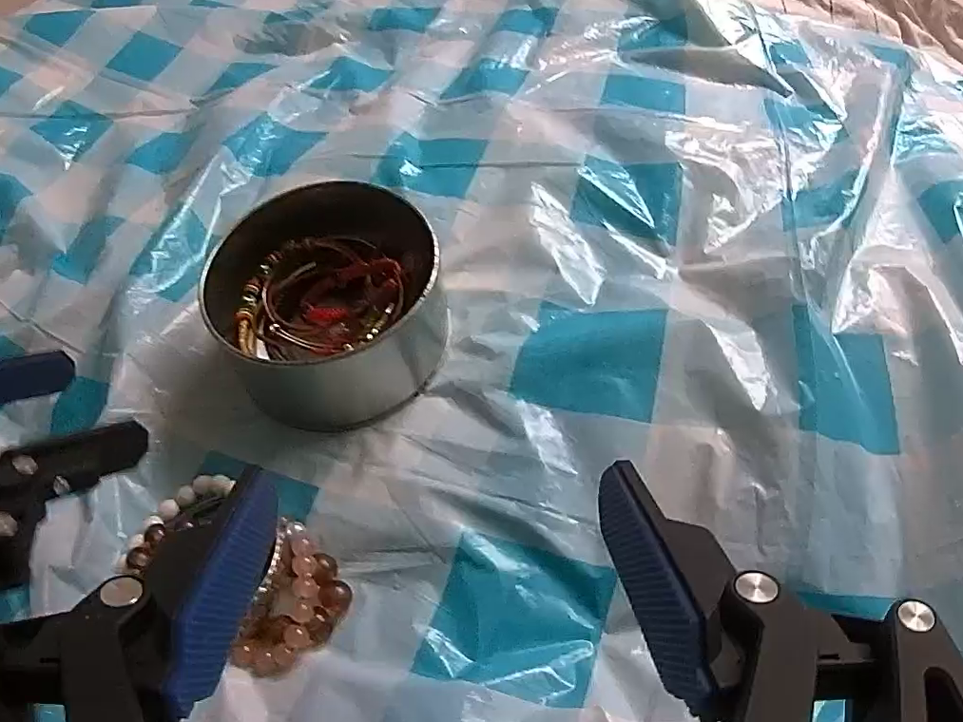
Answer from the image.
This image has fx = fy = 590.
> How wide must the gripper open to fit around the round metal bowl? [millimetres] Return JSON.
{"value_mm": 93}
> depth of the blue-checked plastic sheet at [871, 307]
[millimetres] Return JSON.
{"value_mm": 206}
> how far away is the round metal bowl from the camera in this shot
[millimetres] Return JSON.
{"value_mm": 213}
